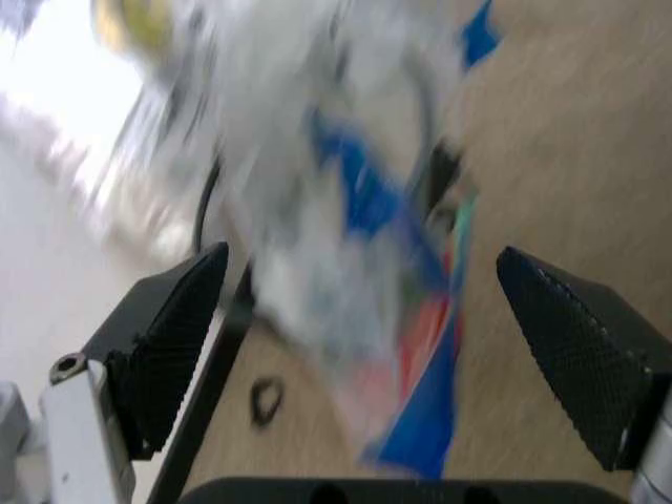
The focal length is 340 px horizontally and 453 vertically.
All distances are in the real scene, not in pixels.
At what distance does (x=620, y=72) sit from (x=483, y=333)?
34.5cm

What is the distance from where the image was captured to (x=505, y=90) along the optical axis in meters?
0.556

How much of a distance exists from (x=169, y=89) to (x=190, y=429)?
1.262ft

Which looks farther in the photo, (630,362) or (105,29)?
(105,29)

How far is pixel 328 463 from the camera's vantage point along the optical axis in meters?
0.450

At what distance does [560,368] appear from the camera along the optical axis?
0.093m

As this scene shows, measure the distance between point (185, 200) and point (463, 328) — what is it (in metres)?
0.372

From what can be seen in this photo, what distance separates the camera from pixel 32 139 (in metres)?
0.344

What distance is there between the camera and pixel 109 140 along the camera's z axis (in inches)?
14.35

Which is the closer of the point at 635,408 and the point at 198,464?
the point at 635,408

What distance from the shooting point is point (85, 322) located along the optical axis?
0.411 m

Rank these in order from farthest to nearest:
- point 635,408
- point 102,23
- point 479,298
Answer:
point 479,298, point 102,23, point 635,408

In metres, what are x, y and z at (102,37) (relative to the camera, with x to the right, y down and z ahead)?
(-0.231, -0.163, 0.339)

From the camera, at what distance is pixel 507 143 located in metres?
0.514

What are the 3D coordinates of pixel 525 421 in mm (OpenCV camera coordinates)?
(211, 138, 366)

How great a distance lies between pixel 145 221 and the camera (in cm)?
40.8

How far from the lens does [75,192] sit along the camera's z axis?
1.256ft

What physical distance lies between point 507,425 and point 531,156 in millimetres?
289

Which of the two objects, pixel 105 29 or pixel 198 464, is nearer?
pixel 105 29

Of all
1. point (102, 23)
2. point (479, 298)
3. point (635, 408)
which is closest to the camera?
point (635, 408)

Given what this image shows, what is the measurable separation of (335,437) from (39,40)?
1.514 ft

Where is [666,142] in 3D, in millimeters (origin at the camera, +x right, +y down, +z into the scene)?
(409, -102, 410)

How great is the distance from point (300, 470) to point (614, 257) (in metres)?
0.436
